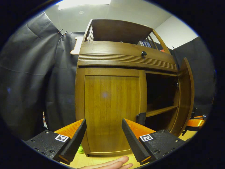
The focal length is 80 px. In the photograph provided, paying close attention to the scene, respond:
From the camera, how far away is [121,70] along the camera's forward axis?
280mm

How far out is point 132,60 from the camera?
0.978 ft

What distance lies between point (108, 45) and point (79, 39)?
785mm

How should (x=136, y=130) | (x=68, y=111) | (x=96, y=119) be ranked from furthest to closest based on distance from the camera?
(x=68, y=111), (x=96, y=119), (x=136, y=130)

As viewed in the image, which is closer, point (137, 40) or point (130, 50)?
point (130, 50)

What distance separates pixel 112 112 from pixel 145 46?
1.318 ft

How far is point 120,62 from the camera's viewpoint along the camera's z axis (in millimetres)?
286

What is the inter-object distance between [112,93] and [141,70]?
0.165 metres

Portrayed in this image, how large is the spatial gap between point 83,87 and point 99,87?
55 millimetres

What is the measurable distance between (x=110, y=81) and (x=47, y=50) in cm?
76.8

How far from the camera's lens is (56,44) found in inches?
23.36

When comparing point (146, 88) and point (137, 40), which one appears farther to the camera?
point (137, 40)

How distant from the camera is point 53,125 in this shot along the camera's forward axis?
436 mm

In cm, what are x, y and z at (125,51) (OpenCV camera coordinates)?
(6.1, -17.0, 30.7)

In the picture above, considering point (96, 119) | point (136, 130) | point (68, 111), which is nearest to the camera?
point (136, 130)

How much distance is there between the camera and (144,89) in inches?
11.30

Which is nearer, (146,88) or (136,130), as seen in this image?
(136,130)

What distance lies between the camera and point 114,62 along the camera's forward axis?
0.282m

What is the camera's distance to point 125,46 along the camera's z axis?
0.317 m

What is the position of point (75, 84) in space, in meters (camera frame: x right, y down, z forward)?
(-0.126, 0.000, 0.236)

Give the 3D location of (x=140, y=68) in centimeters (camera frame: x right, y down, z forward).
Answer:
(12.2, -7.8, 30.5)

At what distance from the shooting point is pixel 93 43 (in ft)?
0.965

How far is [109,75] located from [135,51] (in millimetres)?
196
